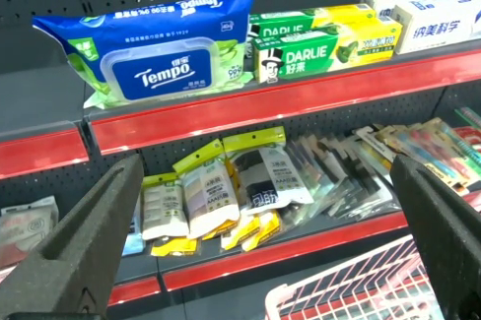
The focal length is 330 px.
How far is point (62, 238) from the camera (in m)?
0.085
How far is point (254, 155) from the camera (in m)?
0.717
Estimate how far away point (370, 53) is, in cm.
38.1
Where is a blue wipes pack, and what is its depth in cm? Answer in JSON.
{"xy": [157, 50], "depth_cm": 28.7}
